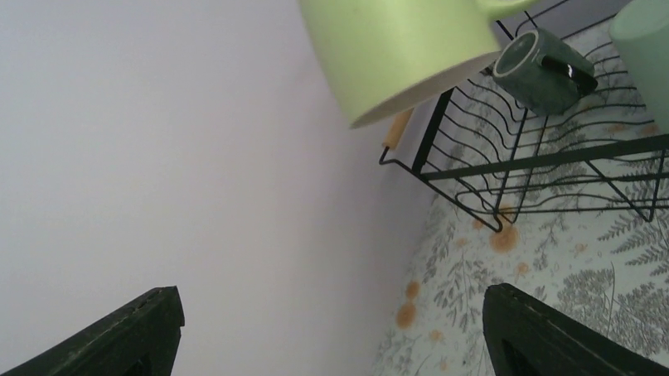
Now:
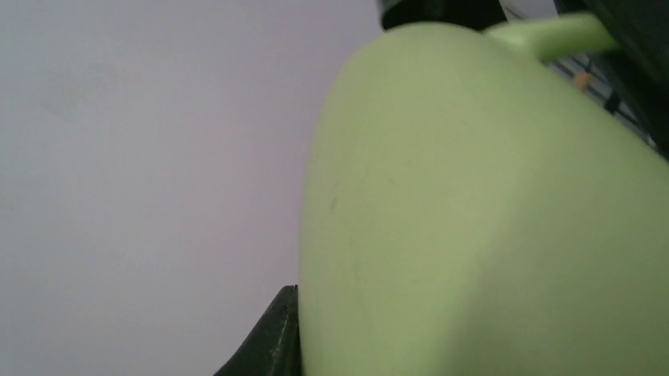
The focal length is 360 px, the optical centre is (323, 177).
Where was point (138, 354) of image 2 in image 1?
[39, 317]
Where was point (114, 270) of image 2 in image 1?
out of view
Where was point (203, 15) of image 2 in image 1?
out of view
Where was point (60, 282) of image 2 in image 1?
out of view
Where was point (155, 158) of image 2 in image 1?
[18, 93]
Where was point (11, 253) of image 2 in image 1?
out of view
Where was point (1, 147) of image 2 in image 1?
out of view
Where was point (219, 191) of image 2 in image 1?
[111, 130]
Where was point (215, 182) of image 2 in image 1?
[106, 120]
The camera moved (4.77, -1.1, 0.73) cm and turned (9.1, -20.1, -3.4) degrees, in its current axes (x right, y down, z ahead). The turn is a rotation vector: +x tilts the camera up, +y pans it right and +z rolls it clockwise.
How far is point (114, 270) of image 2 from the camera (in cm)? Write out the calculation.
Match in image 1: out of view, so can't triangulate
Depth ≈ 40.9 cm
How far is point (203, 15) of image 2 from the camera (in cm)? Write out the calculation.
Match in image 1: out of view, so can't triangulate
Depth ≈ 50.6 cm
